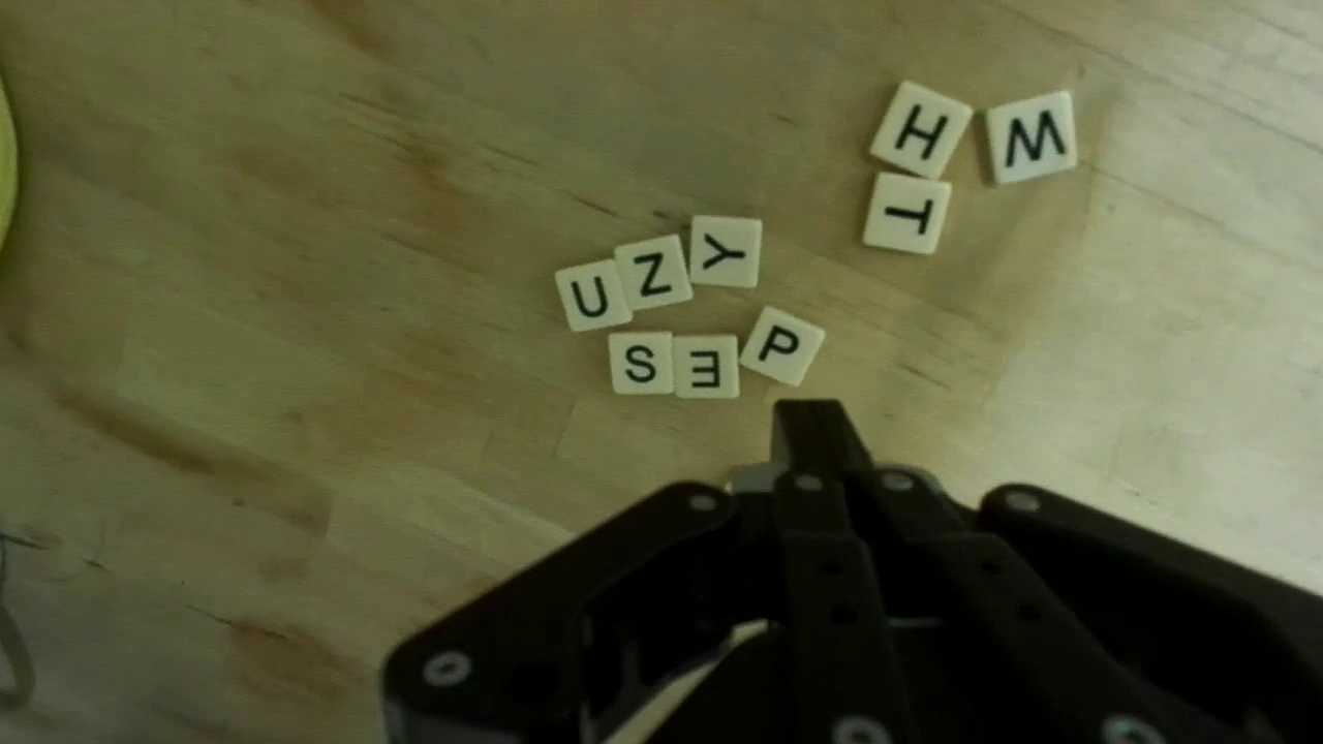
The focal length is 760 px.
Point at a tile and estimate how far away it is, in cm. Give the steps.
Position in the image: (925, 120)
Edges: (886, 114), (955, 147)
Apparent size = sqrt((955 - 886)**2 + (147 - 114)**2) = 76 px
True size ~ 1.9 cm
Depth = focal length * true size / apparent size = 760 * 1.9 / 76 = 19.0 cm
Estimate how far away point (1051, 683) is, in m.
0.075
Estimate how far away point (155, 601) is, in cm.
29.2
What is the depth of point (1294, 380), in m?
0.200
